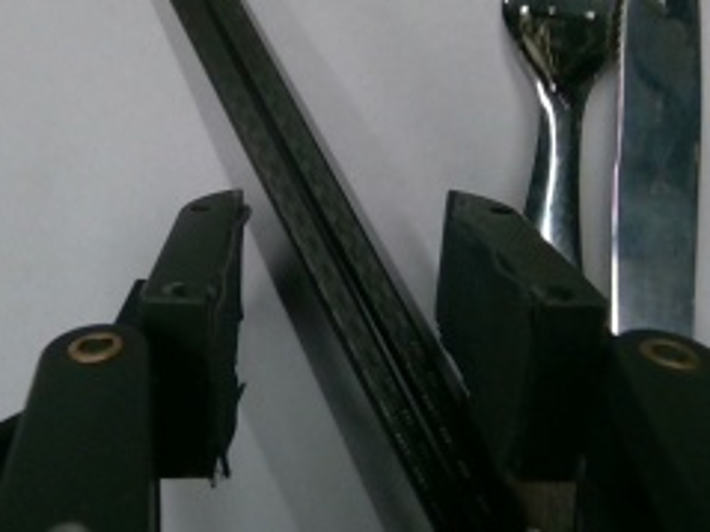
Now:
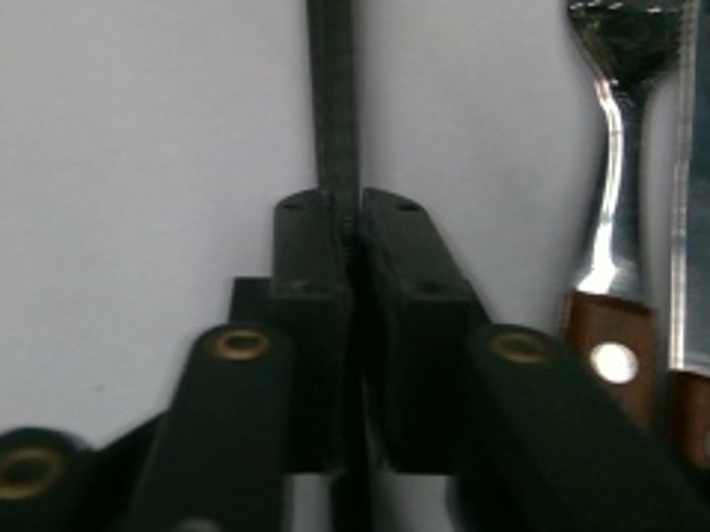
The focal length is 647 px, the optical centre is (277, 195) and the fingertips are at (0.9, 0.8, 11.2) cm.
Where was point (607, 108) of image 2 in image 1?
[544, 109]
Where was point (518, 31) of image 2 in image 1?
[458, 34]
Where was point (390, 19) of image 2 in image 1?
[332, 24]
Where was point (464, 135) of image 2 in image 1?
[406, 137]
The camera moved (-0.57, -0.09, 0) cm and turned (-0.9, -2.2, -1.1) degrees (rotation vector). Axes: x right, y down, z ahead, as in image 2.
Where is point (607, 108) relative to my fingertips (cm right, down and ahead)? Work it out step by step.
Match in image 1: (544, 109)
Lens distortion: small
With the camera's turn undone = (544, 109) rotated by (0.9, 2.2, 1.1) degrees = (576, 103)
Disparity in x = 576 - 607 = -31 px
Pixels from centre = 576 - 277 = 299 px
Depth = (focal length × move right - pixels from centre × move ahead) / disparity = (647 × (-0.57) - 299 × 0) / (-31) = (-368.79 - 0) / (-31) = -368.79 / (-31) = 11.9 cm
Right of the camera = (x - centre x) × depth / focal length = (607 - 277) × 11.9 / 647 = 6.1 cm
Down from the camera = (y - centre y) × depth / focal length = (108 - 195) × 11.9 / 647 = -1.6 cm
From the fingertips = (right, down, depth) - fingertips = (6.1, -1.6, 11.9) - (0.9, 0.8, 11.2) = (5.2, -2.4, 0.7) cm
Between the fingers? no
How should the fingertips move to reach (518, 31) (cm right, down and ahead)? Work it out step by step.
Match in image 1: (458, 34)
Lens distortion: small
With the camera's turn undone = (458, 34) rotated by (0.9, 2.2, 1.1) degrees = (489, 25)
Disparity in x = 489 - 518 = -29 px
Pixels from centre = 489 - 277 = 212 px
Depth = (focal length × move right - pixels from centre × move ahead) / disparity = (647 × (-0.57) - 212 × 0) / (-29) = (-368.79 - 0) / (-29) = -368.79 / (-29) = 12.7 cm
Right of the camera = (x - centre x) × depth / focal length = (518 - 277) × 12.7 / 647 = 4.7 cm
Down from the camera = (y - centre y) × depth / focal length = (31 - 195) × 12.7 / 647 = -3.2 cm
From the fingertips = (right, down, depth) - fingertips = (4.7, -3.2, 12.7) - (0.9, 0.8, 11.2) = (3.8, -4.0, 1.5) cm
Between the fingers? no
